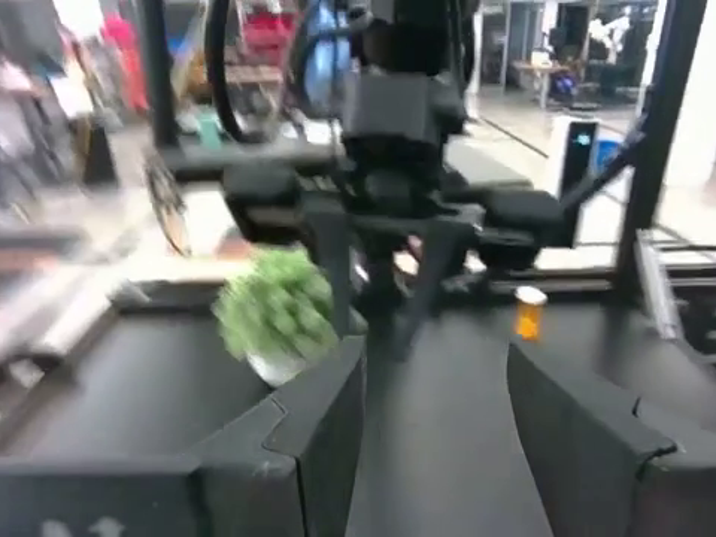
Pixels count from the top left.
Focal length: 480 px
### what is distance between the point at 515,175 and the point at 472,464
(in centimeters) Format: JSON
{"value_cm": 84.4}

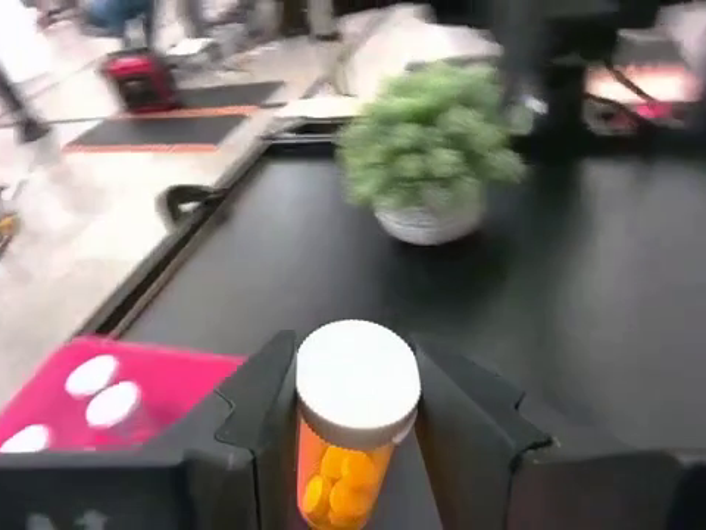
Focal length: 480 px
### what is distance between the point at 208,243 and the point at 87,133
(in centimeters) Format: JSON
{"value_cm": 361.3}

